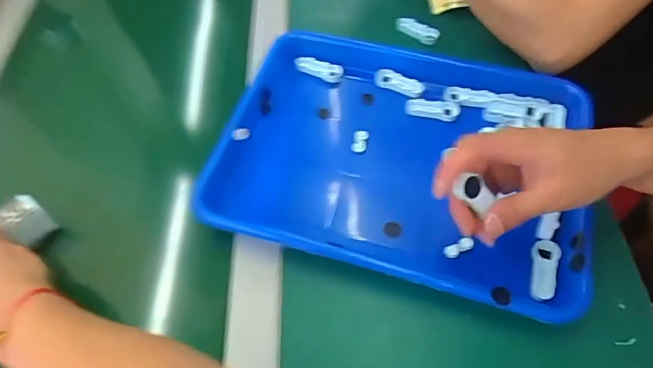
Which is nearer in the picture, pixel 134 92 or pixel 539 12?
pixel 539 12

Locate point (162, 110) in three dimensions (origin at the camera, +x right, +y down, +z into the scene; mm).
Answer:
(-517, -233, 1358)

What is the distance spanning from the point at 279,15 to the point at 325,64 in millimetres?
128

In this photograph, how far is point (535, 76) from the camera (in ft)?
1.40

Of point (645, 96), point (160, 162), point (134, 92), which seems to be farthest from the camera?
point (160, 162)

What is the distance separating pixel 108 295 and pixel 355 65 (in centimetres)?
113.7

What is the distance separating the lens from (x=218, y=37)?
1387 millimetres

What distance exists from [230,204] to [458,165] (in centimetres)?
20.5

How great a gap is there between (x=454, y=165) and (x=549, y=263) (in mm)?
155

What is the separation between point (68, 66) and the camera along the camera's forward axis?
1013 millimetres

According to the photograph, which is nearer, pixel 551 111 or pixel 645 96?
pixel 551 111

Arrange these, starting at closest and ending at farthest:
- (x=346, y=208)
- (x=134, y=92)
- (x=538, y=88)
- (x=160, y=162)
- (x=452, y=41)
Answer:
1. (x=346, y=208)
2. (x=538, y=88)
3. (x=452, y=41)
4. (x=134, y=92)
5. (x=160, y=162)

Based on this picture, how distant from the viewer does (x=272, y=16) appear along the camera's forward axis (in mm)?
556

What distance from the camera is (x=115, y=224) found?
1.27 metres

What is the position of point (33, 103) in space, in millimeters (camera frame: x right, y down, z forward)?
(-689, -190, 1015)

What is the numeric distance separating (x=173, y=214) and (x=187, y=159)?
7.66 inches

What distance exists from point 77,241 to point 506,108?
3.924 feet

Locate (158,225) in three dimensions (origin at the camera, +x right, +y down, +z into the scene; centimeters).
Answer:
(-52.8, 12.9, 135.8)

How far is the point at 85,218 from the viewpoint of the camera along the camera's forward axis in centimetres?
121.6

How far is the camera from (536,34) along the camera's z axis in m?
0.43

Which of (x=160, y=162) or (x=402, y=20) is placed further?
(x=160, y=162)

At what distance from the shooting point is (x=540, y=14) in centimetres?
41.7

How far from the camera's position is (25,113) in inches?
39.94
